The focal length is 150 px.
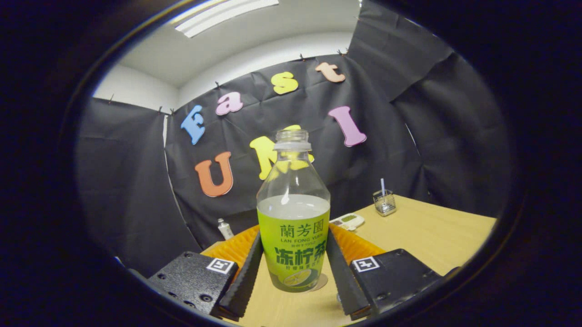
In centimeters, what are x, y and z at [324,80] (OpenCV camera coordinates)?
(21.9, -73.1, 88.5)

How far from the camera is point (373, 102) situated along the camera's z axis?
0.811 meters

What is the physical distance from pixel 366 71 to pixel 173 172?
1750 mm

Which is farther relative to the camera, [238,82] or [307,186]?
[238,82]

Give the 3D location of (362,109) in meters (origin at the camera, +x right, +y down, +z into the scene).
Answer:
(0.441, -0.433, 0.824)

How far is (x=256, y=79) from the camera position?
952 millimetres

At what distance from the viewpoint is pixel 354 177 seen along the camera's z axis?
0.778 meters

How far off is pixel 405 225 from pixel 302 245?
46.2 cm

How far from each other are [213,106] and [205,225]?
1033mm

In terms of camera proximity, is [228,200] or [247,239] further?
[228,200]

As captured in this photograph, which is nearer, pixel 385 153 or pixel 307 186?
pixel 307 186

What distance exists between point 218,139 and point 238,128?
0.565 ft

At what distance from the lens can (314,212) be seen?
100mm

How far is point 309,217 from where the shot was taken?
0.318ft

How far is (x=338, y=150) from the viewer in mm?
800

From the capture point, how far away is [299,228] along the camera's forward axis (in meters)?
0.095

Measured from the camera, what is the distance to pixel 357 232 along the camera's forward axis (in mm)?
461
